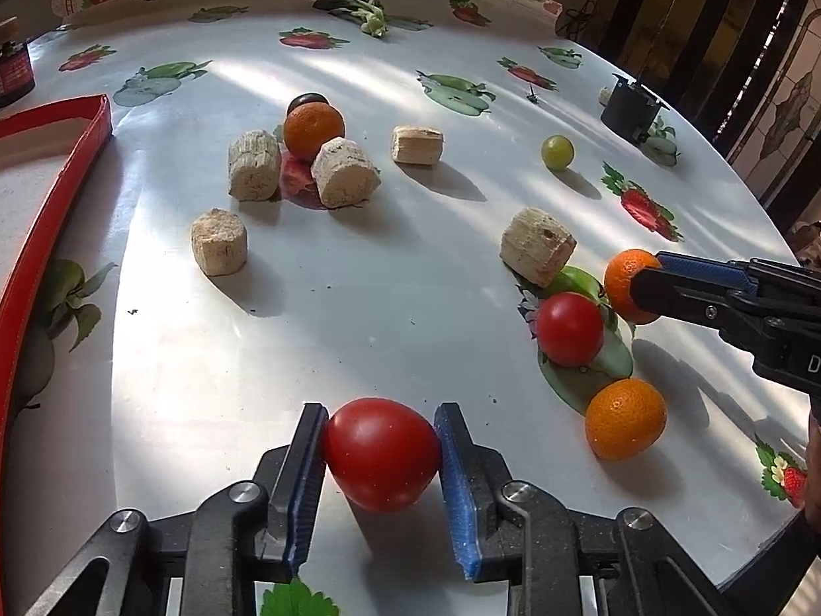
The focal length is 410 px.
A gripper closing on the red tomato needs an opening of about 3.3 cm.
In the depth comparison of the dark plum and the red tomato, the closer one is the red tomato.
